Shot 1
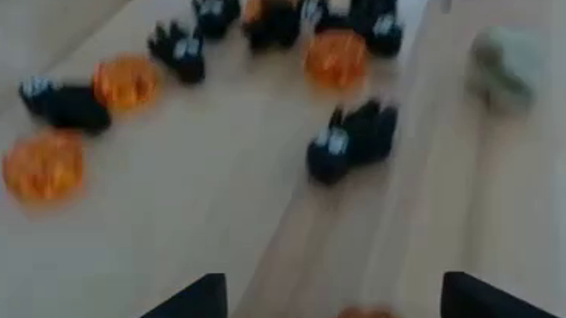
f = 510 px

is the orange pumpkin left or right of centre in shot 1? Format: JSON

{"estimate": "left"}

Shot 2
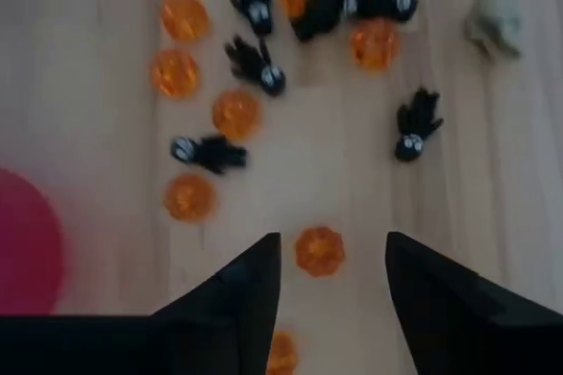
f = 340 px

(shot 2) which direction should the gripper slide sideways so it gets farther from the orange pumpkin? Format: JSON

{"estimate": "left"}

